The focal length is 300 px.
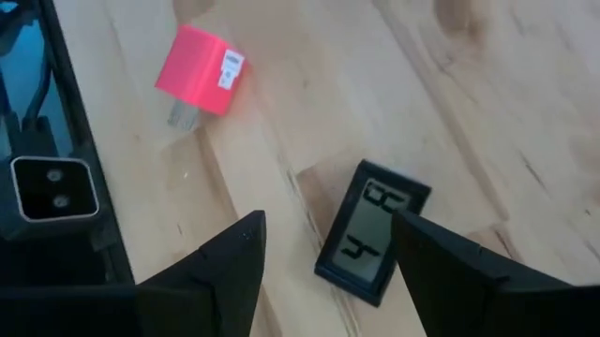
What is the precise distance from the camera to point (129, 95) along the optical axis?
220 millimetres

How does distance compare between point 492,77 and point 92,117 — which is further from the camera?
point 92,117

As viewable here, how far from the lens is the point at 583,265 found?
12.7 centimetres

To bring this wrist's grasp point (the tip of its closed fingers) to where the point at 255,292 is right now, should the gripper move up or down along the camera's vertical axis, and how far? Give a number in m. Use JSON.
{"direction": "down", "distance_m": 0.018}

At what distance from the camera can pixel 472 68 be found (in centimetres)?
14.5

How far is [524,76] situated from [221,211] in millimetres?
174

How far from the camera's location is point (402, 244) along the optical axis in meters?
0.10

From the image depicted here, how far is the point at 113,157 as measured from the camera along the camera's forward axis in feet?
0.73

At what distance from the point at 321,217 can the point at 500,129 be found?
0.318 feet

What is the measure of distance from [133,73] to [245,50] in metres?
0.09

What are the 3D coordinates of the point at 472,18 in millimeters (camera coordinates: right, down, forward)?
(81, -74, 146)

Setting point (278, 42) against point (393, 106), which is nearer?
point (393, 106)

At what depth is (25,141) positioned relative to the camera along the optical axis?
19.8 cm

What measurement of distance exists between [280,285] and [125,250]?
0.12 meters

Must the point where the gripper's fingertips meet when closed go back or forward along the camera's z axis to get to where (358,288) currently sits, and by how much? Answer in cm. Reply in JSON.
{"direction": "forward", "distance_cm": 3.4}

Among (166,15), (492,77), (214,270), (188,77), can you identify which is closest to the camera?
(214,270)

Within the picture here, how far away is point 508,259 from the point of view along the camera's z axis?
0.07 m

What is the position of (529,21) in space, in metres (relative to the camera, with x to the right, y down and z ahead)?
(0.103, -0.068, 0.138)

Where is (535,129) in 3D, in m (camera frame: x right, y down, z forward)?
(0.103, -0.018, 0.135)

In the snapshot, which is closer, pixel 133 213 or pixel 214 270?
pixel 214 270

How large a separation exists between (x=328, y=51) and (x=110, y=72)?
0.17 m

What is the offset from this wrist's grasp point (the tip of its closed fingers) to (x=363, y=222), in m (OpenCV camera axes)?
(0.017, 0.007, 0.037)

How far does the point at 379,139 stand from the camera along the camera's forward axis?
0.16 m

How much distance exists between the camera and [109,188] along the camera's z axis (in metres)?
0.22

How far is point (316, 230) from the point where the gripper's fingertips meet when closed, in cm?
6.0

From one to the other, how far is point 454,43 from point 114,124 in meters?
0.23

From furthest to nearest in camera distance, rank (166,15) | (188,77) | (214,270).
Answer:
(166,15), (188,77), (214,270)
